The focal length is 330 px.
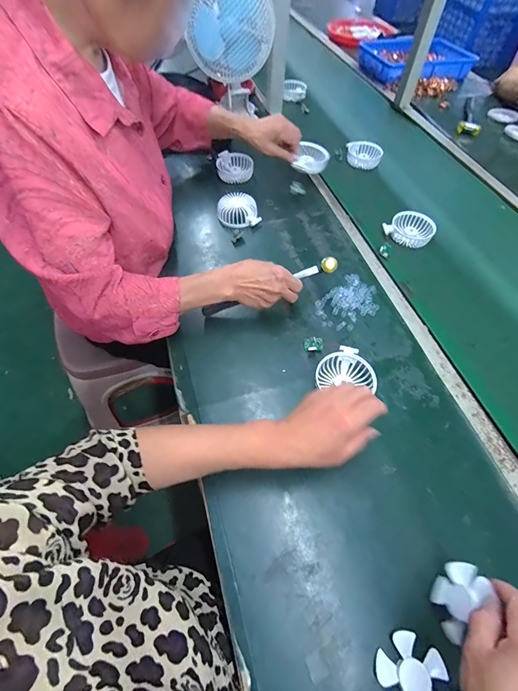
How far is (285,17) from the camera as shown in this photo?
0.78 meters

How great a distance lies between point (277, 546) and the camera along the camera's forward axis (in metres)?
0.41

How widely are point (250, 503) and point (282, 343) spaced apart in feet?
0.84

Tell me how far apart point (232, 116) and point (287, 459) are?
722 mm

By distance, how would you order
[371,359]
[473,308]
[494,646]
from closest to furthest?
1. [494,646]
2. [371,359]
3. [473,308]

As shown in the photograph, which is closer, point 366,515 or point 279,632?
point 279,632

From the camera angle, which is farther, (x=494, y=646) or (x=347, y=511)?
(x=347, y=511)

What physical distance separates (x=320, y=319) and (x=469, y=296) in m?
0.30

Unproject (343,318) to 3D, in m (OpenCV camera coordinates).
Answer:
(0.152, -0.048, 0.586)

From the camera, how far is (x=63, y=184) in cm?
39.8

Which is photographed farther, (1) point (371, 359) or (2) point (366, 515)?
(1) point (371, 359)

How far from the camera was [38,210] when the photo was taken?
40.1 cm

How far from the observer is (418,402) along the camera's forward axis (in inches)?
19.94

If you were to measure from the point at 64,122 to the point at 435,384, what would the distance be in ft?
2.05

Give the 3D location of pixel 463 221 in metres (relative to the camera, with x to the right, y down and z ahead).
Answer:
(0.546, -0.331, 0.873)

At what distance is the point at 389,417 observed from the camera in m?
0.49

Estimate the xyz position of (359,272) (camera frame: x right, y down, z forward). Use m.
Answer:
(0.199, -0.145, 0.644)

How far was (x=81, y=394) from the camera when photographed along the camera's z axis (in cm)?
82.6

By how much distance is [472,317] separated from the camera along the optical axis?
1.999 feet

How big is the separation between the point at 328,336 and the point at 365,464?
0.21 meters

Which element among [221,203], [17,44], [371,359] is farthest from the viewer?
[221,203]

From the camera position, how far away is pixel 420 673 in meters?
0.34

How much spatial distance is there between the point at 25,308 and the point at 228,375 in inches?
51.00
